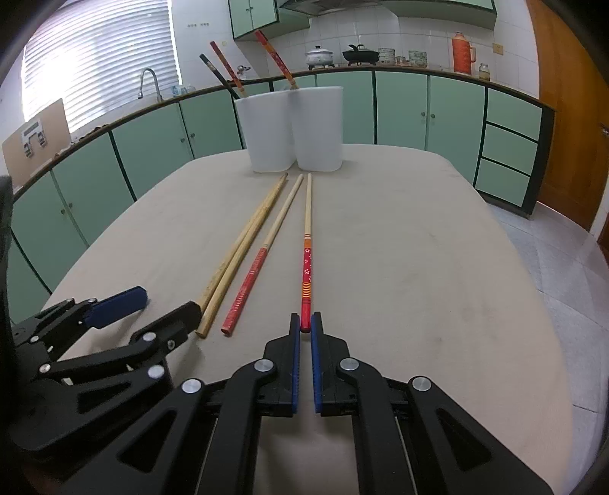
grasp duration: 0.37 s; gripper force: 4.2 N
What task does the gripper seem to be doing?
Picking up and sorting chopsticks
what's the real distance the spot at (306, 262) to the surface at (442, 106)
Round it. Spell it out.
One hundred forty-six centimetres.
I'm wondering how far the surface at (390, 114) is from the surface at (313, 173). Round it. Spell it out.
One hundred thirty-five centimetres.
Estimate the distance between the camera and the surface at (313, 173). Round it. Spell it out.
Thirty-one centimetres.
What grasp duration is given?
The grasp duration is 0.37 s.
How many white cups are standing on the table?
There are two white cups on the table.
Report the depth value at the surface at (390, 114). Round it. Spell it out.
One hundred twenty-three centimetres.
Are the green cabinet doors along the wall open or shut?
They are shut.
